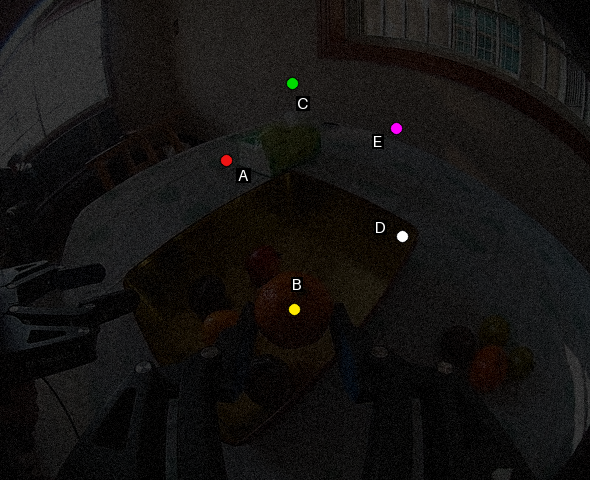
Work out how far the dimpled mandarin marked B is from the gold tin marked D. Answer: I'd say 16.6 cm.
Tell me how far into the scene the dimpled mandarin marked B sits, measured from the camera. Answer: 9.8 cm.
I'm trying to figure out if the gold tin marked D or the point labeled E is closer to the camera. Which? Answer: The gold tin marked D, it seems.
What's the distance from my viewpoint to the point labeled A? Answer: Its depth is about 42.3 cm.
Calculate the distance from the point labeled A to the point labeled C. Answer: That's roughly 74.5 cm.
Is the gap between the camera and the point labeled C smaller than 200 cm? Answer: yep
